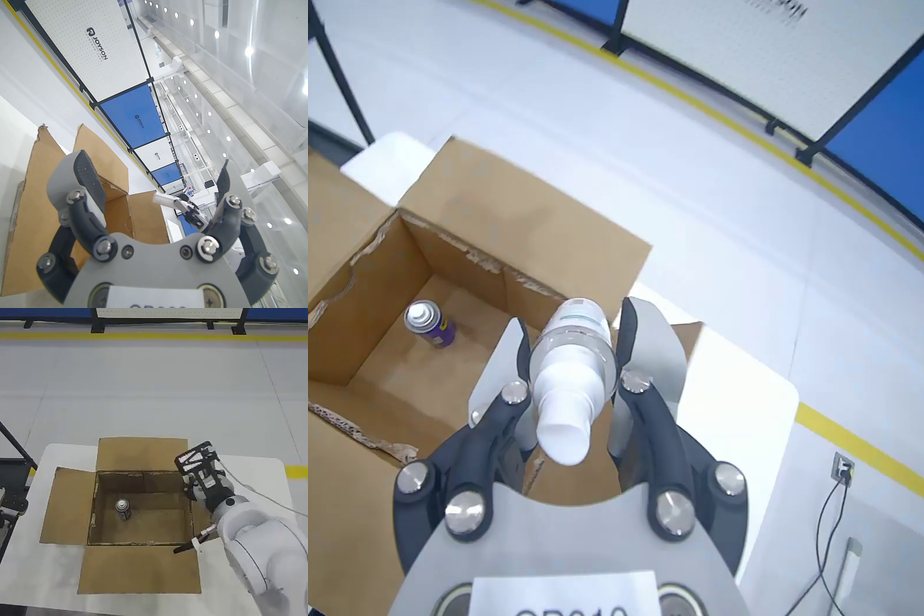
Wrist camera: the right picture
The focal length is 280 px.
Estimate the camera's range to the spot at pixel x=787, y=371. No need to be exact.
=> Around 1325 mm
What's the camera's distance to the spot at pixel x=504, y=41? No need to be exact.
=> Around 1605 mm
How far off is the bottle at x=570, y=358 from whoever took this picture? No need to be exact.
=> Around 100 mm
Which of the spot at pixel x=558, y=367 and the spot at pixel x=390, y=187 is at the greater distance from the camera?
=> The spot at pixel x=390, y=187
Which is the more faraway one, the spot at pixel x=354, y=65 or the spot at pixel x=425, y=420?
=> The spot at pixel x=354, y=65
